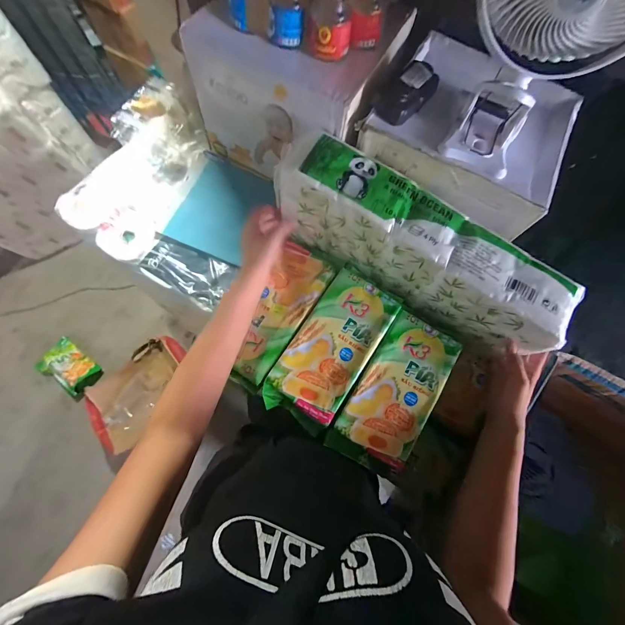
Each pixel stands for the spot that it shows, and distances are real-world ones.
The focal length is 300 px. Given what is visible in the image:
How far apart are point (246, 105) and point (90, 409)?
3.893 ft

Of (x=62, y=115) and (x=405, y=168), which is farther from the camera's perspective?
(x=62, y=115)

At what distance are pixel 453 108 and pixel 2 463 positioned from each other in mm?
1845

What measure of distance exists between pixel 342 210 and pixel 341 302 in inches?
5.31

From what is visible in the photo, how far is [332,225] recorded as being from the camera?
0.417 metres

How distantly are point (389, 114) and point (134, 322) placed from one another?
4.547 ft

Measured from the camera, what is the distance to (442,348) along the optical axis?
446 mm

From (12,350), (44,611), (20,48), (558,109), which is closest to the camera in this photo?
(44,611)

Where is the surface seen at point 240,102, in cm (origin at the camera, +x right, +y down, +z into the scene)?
(-10.5, -30.4, 43.2)

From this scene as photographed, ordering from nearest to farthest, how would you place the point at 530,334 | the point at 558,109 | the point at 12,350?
1. the point at 530,334
2. the point at 558,109
3. the point at 12,350

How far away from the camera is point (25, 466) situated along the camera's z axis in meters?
1.200

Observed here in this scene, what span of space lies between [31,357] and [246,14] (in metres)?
1.578

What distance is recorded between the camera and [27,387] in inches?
50.32

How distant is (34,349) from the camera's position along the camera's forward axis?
1304 mm

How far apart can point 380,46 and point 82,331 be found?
1556 millimetres

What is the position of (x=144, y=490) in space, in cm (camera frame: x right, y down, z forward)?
(-14.8, 15.8, 26.5)

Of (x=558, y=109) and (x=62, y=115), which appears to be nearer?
(x=558, y=109)

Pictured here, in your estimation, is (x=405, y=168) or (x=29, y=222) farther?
(x=29, y=222)

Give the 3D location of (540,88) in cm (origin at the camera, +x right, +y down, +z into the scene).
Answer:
(33.2, -32.6, 43.4)

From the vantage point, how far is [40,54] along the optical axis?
1286mm

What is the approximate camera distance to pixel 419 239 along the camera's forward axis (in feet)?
1.197

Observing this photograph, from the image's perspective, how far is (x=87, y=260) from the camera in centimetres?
142.2

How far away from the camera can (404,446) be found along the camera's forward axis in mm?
418
